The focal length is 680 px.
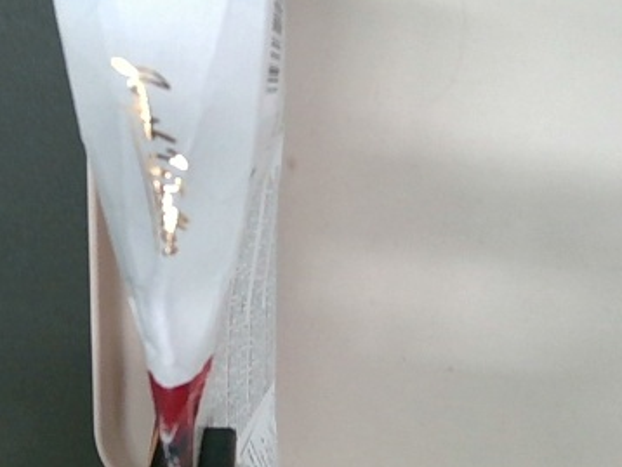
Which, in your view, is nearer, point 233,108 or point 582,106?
point 233,108

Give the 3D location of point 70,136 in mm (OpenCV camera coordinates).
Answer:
(-84, -34, 227)

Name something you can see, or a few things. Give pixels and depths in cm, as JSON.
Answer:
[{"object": "tray", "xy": [515, 165], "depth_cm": 24.5}]

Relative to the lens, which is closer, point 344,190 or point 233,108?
point 233,108

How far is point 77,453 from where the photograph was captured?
0.259 m

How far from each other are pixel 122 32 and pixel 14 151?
14.1 cm

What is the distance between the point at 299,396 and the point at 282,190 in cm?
8.1

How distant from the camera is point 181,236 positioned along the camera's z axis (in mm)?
113

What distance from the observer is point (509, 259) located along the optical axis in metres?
0.254

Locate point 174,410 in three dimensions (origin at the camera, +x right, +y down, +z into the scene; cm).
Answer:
(-2.4, 3.1, 11.7)

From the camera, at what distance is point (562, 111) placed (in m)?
0.242

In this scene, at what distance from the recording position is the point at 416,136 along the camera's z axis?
0.239 metres

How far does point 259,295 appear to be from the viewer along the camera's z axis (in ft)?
0.571

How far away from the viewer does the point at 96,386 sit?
0.246 m

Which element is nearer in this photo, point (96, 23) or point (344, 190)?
point (96, 23)

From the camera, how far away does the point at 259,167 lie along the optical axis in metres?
0.133

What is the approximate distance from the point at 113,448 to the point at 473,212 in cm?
16.2
